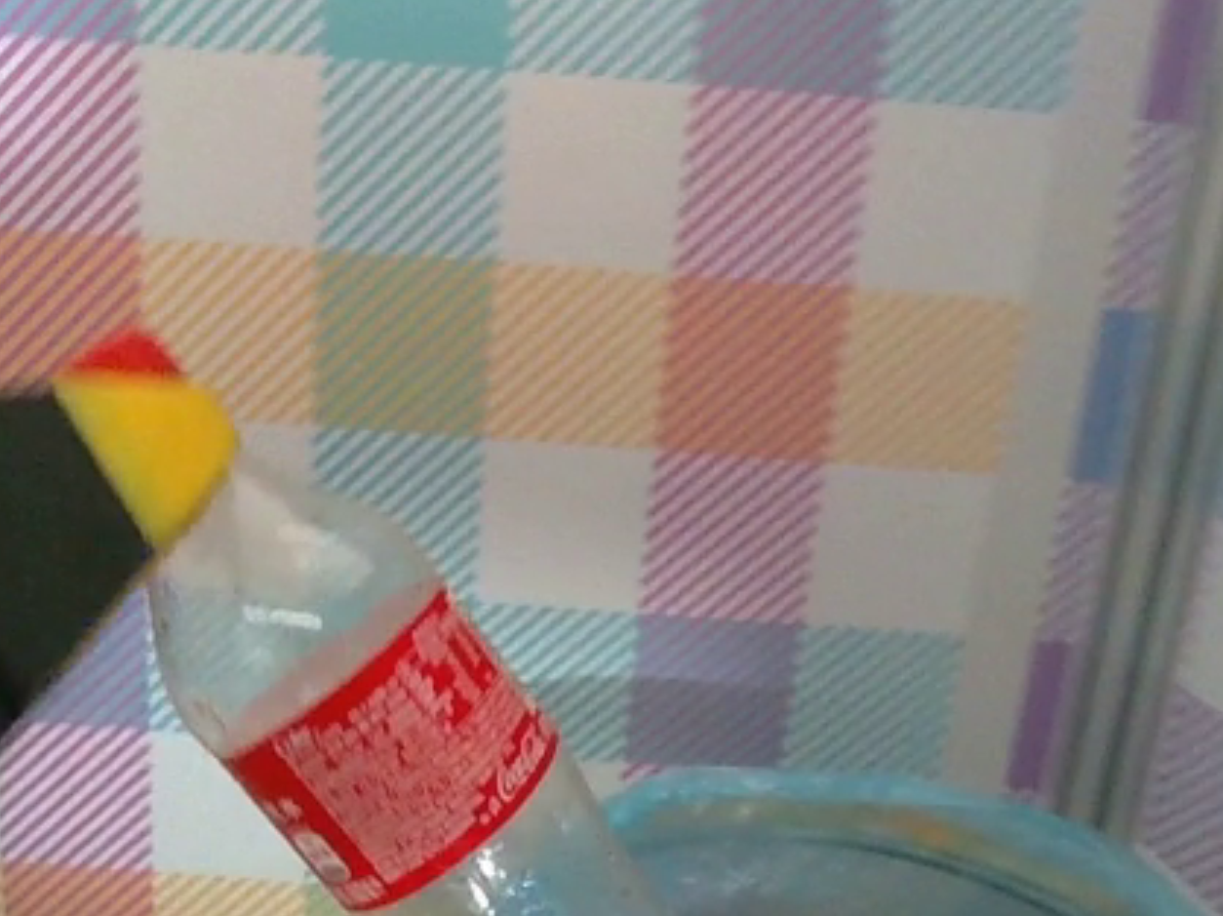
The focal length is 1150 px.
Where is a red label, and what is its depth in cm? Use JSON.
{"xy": [425, 753], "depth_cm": 23.1}
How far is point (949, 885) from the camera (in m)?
0.493
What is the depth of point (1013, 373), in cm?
57.7
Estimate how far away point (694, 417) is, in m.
0.584
